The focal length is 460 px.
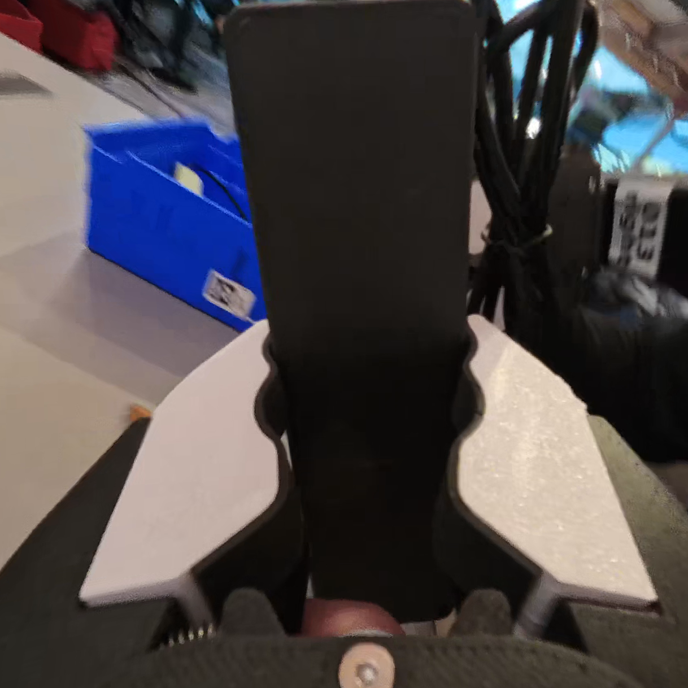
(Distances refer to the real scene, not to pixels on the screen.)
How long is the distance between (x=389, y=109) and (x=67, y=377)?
0.298 metres

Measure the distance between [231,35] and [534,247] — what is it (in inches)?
4.51

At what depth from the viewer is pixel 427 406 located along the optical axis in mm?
112

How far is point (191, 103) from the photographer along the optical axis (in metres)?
3.637

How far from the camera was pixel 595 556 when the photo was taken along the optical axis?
62mm

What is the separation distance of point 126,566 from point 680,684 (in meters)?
0.071

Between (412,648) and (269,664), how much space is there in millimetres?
16

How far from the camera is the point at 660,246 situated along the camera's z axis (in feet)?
0.585

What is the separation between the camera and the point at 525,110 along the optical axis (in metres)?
0.131

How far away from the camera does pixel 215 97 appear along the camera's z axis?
4.169 meters

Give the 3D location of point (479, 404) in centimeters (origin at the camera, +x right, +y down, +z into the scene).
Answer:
(2.8, 1.2, 9.1)

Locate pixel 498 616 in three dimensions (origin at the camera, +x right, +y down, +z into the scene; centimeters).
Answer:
(2.0, 3.4, 5.5)

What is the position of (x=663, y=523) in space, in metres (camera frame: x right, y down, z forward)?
(0.049, 0.027, 0.065)

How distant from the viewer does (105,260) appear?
423 mm

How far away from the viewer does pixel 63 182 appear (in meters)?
0.492

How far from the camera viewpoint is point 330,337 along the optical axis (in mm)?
105
